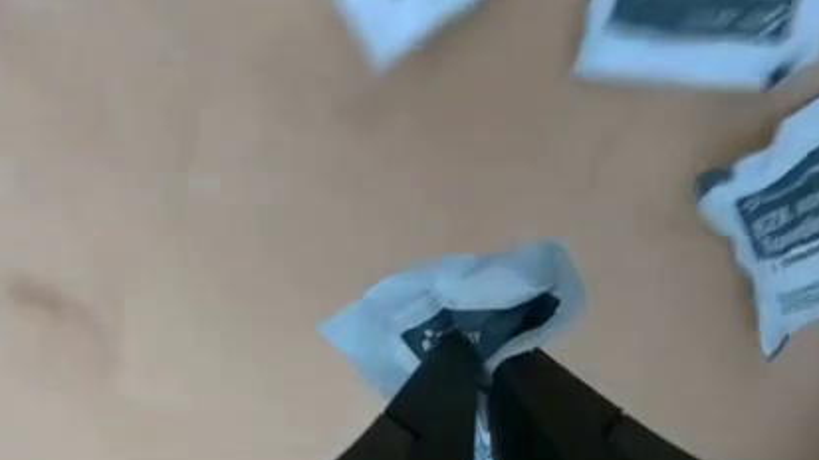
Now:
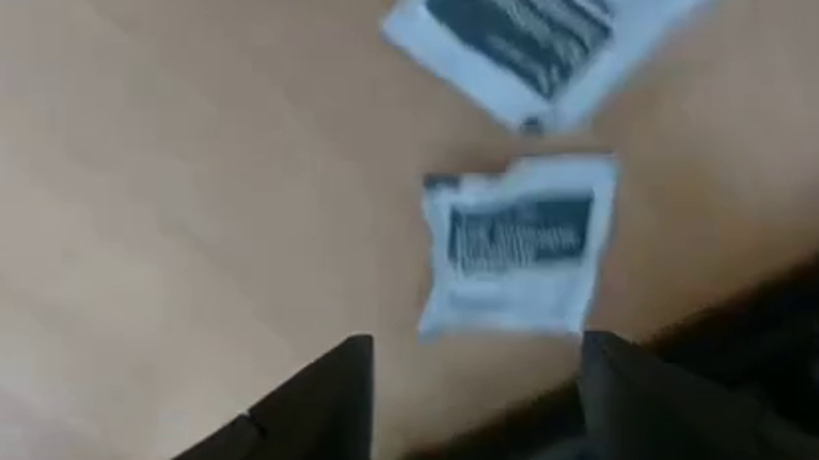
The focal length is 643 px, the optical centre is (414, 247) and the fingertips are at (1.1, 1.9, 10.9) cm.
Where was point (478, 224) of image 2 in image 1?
[774, 206]
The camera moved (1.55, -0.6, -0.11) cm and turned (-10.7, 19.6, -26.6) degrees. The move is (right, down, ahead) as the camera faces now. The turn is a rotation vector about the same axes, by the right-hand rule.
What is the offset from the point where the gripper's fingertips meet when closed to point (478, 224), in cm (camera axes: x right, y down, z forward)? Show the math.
Match in image 1: (774, 206)
Lens distortion: small
Corrected for the turn = (774, 206) rotated by (10.7, -19.6, 26.6) degrees = (540, 200)
Disparity in x = 540 - 478 = 62 px
Pixels from centre = 540 - 414 = 126 px
Depth = (focal length × move right - pixels from centre × move ahead) / disparity = (643 × 1.55 - 126 × (-0.11)) / 62 = (996.65 - (-13.86)) / 62 = 1010.51 / 62 = 16.3 cm
Right of the camera = (x - centre x) × depth / focal length = (478 - 414) × 16.3 / 643 = 1.6 cm
Down from the camera = (y - centre y) × depth / focal length = (224 - 247) × 16.3 / 643 = -0.6 cm
Offset = (right, down, depth) - fingertips = (1.6, -0.6, 16.3) - (1.1, 1.9, 10.9) = (0.5, -2.5, 5.4) cm
Between the fingers? no
